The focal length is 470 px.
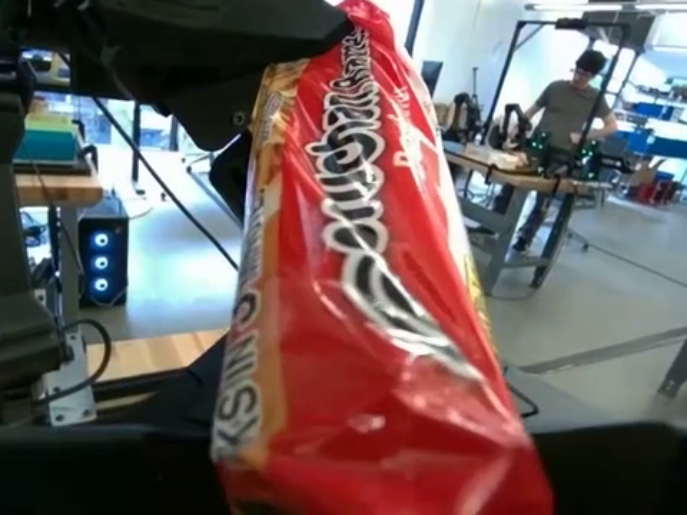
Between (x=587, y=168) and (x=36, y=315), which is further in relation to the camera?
(x=587, y=168)

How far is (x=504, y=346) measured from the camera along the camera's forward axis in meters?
2.745

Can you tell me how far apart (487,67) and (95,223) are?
3861 millimetres

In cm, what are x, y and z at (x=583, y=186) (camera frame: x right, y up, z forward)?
(167.6, 50.0, 344.5)

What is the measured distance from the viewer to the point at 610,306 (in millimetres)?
3553

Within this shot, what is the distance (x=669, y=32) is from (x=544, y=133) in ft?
11.269

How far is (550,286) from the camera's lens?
369.2cm

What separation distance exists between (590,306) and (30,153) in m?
3.526

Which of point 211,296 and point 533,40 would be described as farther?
point 533,40

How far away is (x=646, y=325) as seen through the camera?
3.353m

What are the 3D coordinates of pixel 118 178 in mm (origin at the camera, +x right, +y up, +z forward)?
(-1892, 667, 3733)

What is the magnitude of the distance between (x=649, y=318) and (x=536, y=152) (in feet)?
4.637

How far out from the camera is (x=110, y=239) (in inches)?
88.07

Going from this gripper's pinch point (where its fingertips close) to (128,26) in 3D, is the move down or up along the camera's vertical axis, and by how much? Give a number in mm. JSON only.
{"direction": "up", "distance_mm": 86}

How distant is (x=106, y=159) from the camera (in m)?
3.871

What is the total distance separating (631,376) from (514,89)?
2.481 metres

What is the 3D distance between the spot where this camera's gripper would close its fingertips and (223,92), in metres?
0.085

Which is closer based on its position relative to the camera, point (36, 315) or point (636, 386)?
point (36, 315)

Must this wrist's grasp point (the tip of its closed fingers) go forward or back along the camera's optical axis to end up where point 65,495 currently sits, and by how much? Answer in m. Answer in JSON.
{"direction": "back", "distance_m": 0.077}

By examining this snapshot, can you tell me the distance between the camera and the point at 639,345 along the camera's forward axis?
3.070 meters

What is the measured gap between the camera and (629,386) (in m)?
2.604

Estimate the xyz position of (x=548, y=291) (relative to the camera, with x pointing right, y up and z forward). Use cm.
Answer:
(150.3, -24.7, 359.7)

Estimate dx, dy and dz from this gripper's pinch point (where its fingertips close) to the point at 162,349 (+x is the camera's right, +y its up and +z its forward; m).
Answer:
(-0.290, -0.130, 0.613)

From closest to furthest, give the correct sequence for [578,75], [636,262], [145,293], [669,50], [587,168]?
[145,293] < [578,75] < [587,168] < [636,262] < [669,50]

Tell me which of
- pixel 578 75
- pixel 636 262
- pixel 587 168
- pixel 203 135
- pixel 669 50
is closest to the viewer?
pixel 203 135

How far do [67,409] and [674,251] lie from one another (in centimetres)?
565.3

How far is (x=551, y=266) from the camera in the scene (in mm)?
4063
